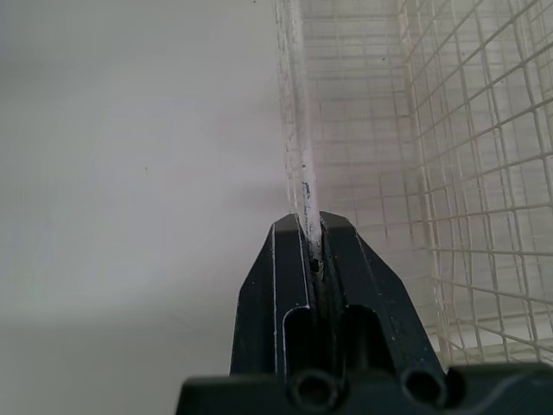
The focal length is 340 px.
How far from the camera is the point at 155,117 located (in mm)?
189

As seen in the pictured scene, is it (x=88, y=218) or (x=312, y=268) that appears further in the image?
(x=88, y=218)

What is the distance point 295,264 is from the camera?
0.071 meters

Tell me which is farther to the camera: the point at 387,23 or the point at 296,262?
the point at 387,23

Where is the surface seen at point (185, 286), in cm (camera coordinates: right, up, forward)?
(-5.1, -4.3, 18.2)

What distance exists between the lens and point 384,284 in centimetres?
6.7

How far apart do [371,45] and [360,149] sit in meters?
0.064

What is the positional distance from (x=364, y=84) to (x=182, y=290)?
0.511 feet

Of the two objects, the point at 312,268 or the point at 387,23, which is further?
the point at 387,23

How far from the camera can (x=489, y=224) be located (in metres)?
0.188

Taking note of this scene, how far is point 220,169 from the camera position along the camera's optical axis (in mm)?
188

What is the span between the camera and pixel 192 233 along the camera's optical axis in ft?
0.606

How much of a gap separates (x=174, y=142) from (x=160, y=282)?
77 mm

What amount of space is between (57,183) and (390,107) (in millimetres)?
192

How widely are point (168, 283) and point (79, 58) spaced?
137 millimetres

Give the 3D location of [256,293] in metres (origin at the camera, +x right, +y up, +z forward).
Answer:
(-0.005, -0.017, 0.068)

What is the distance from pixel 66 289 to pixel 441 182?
216 mm

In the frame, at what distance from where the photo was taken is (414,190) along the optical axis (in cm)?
19.2

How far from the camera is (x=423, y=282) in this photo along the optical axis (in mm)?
184

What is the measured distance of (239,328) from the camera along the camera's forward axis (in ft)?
0.203

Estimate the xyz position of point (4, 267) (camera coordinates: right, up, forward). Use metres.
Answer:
(-0.147, -0.032, 0.178)
